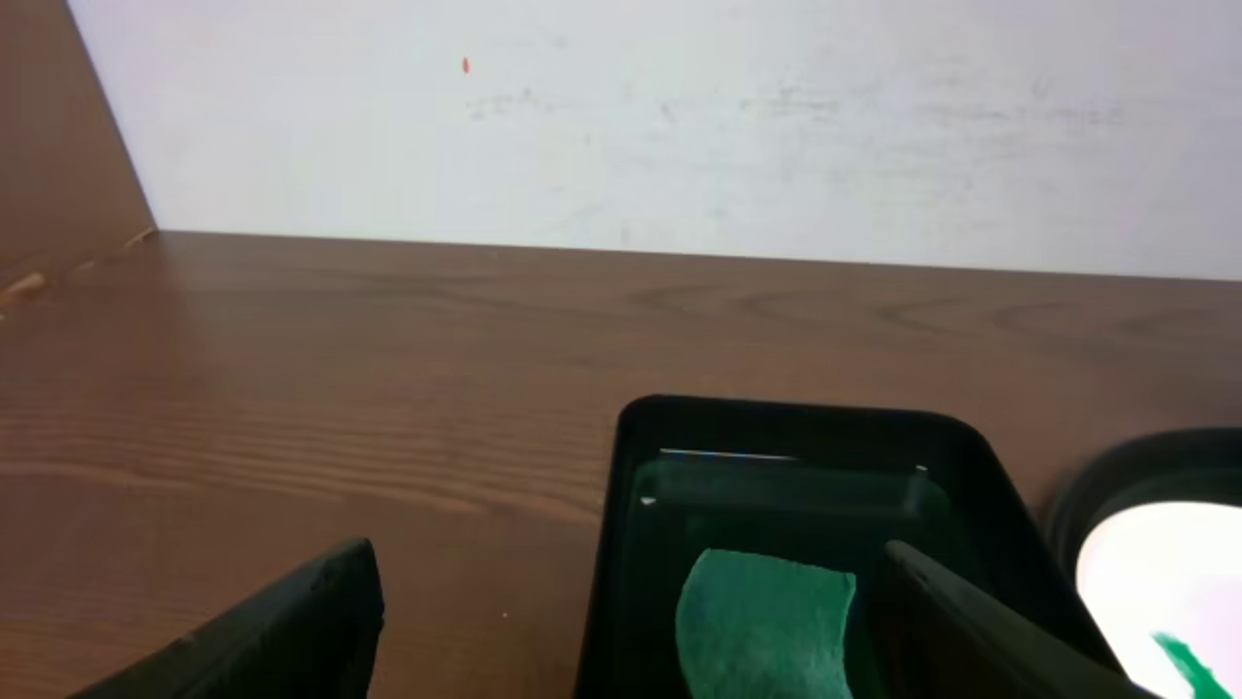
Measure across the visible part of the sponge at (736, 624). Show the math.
True size ≈ 6.3 cm
Opposite edges: (676, 624), (847, 624)
Size in pixels = 847 - 676 = 171 px
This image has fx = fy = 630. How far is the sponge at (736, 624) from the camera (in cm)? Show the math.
Distance = focal length * true size / size in pixels = 630 * 6.3 / 171 = 23.2 cm
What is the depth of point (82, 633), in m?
0.26
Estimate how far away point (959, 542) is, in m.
0.30
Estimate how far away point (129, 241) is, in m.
0.62
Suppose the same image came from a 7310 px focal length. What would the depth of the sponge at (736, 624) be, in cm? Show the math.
Distance = focal length * true size / size in pixels = 7310 * 6.3 / 171 = 269.3 cm
